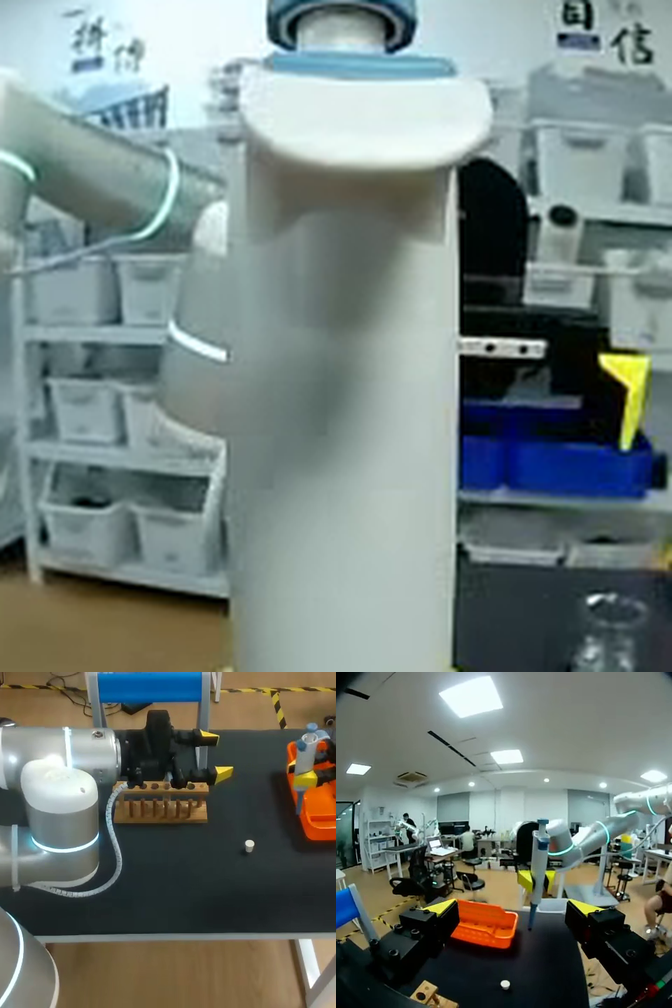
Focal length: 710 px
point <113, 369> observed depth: 9.2 feet
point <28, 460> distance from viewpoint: 7.8 feet
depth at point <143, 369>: 9.1 feet
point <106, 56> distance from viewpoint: 9.1 feet
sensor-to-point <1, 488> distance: 8.6 feet
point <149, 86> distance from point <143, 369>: 3.8 feet
